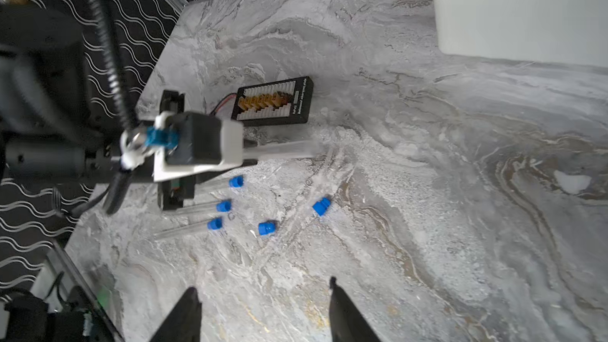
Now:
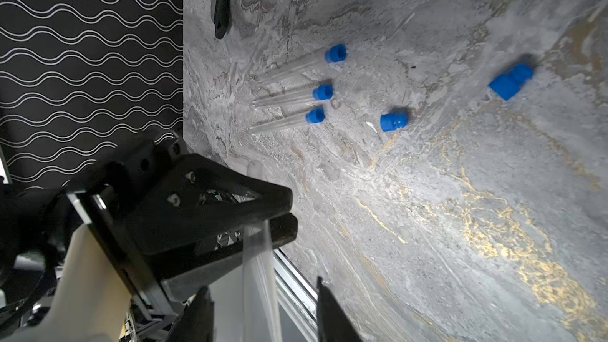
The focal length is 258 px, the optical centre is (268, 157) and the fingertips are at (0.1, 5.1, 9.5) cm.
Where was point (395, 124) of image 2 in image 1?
[267, 230]
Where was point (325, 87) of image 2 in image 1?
[225, 203]
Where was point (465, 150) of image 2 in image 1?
[304, 248]
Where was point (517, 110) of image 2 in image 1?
[326, 223]
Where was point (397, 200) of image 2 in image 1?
[265, 292]
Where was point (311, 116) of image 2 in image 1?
[211, 224]
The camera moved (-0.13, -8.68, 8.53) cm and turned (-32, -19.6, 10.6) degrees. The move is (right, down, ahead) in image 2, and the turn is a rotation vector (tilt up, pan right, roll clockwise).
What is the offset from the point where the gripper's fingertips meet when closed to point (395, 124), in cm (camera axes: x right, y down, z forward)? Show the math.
Same point in image 1: (267, 230)
Lens distortion: small, but non-square pixels can throw off triangulation
Depth ≈ 23.7 cm
Right of the camera ≈ 11.7 cm
Down from the camera ≈ -2.8 cm
Offset = (right, down, depth) - fingertips = (11.7, -2.8, 23.7) - (0.1, 5.1, 9.5) = (11.6, -7.9, 14.2) cm
Between the fingers? no
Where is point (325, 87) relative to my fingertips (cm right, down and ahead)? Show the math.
Same point in image 1: (225, 203)
Lens distortion: small, but non-square pixels can throw off triangulation
Depth ≈ 29.4 cm
Right of the camera ≈ 6.5 cm
Down from the camera ≈ -7.4 cm
Offset = (right, down, depth) - fingertips = (6.5, -7.4, 29.4) - (0.1, 5.1, 9.5) = (6.4, -12.5, 19.9) cm
Between the fingers? no
